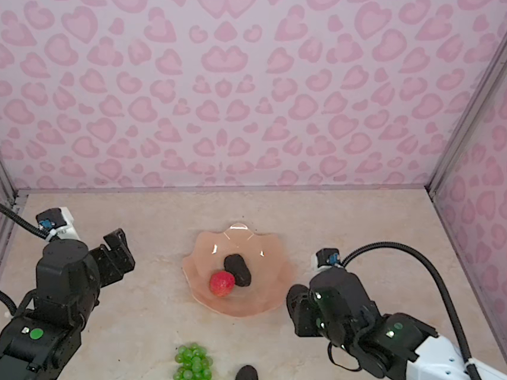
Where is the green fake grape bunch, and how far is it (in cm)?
(194, 377), 85.0 cm
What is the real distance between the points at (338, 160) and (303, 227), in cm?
21.5
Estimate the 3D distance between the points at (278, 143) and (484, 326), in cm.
63.1
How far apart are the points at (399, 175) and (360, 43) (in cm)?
43.5
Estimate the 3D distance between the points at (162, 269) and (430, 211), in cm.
73.5
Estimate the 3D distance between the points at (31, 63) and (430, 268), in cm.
88.8
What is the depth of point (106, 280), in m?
0.691
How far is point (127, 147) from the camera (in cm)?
116.3
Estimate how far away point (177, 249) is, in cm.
110.2
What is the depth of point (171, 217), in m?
1.176
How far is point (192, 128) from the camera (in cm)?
111.9
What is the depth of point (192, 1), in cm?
89.3
